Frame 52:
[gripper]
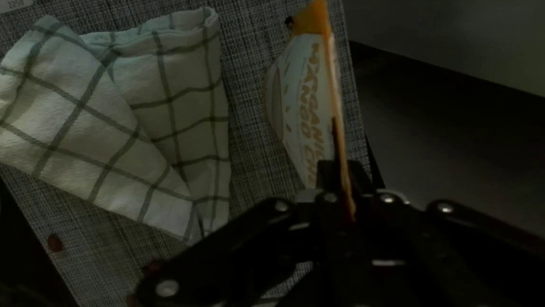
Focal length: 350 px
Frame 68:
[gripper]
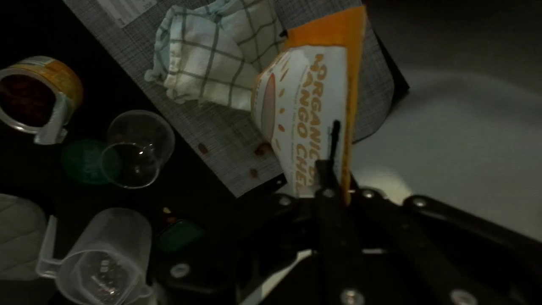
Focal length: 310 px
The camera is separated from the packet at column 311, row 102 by 174 mm.
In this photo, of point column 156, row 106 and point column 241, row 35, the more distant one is point column 156, row 106.
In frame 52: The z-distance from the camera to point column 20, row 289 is 374 mm.
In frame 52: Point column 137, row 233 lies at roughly 359 mm from the camera.
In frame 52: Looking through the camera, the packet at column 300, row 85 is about 187 mm away.
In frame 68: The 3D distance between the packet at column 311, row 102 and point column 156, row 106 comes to 363 mm.
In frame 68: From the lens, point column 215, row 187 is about 563 mm away.
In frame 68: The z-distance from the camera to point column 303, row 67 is 179 mm.
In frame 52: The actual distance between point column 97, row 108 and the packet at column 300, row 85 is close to 147 mm.
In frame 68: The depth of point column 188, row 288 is 81 mm.
